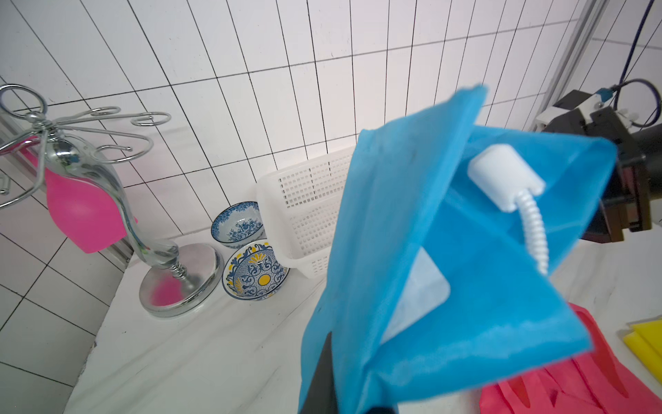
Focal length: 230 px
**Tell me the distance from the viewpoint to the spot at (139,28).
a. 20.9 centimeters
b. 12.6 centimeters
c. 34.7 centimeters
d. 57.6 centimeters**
c. 34.7 centimeters

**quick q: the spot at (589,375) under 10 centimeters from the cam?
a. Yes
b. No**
b. No

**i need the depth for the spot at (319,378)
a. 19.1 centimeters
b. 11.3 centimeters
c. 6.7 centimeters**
c. 6.7 centimeters

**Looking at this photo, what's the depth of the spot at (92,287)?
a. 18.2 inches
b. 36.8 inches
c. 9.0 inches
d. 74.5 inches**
a. 18.2 inches

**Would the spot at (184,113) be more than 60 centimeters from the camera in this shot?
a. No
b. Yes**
a. No

